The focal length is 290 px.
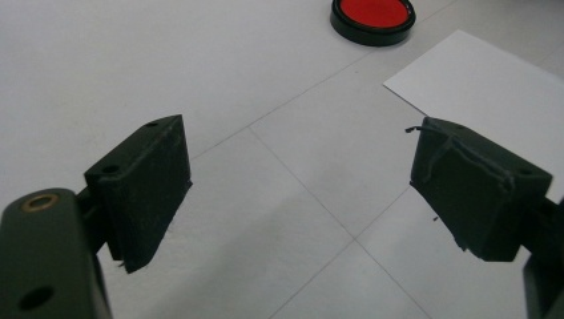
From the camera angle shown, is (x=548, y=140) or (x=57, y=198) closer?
(x=57, y=198)

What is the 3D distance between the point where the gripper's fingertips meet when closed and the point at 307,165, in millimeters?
64

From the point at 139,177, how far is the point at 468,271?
0.154 m

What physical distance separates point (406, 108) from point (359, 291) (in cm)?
12.6

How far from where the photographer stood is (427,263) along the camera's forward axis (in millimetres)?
143

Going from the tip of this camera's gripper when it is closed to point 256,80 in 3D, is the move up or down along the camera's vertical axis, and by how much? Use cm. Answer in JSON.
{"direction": "up", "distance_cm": 5.2}

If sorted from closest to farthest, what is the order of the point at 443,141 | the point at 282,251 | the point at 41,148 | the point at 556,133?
the point at 443,141 → the point at 282,251 → the point at 41,148 → the point at 556,133

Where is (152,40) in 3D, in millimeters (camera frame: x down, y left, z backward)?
(-93, 101, -223)

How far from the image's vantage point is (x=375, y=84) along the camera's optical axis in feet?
0.682

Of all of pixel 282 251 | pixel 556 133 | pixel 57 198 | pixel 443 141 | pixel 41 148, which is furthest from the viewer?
pixel 556 133

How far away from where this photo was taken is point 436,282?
0.138m

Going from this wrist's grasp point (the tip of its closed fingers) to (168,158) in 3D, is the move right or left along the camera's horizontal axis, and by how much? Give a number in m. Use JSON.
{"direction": "left", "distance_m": 0.039}

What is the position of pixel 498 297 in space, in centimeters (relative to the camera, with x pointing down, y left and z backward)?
(6.5, -10.2, -13.6)

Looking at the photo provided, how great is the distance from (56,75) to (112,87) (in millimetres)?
42

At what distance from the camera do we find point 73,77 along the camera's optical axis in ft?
0.650

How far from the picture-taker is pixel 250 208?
154 millimetres

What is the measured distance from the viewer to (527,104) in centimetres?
20.3

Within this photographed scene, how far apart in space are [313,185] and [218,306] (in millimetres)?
77

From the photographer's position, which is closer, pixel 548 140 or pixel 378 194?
pixel 378 194

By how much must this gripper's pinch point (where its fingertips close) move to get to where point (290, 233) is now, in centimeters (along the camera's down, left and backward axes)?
(4.2, 0.0, -4.0)

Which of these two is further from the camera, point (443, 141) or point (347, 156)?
point (347, 156)

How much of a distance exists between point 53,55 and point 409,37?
0.902 ft

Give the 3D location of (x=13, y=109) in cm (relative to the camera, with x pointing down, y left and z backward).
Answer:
(-3.2, 16.9, -18.1)

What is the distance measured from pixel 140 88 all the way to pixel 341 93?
13.8 cm

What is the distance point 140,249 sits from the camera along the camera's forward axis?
0.236ft

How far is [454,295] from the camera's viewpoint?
135mm

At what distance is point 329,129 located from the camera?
0.605 feet
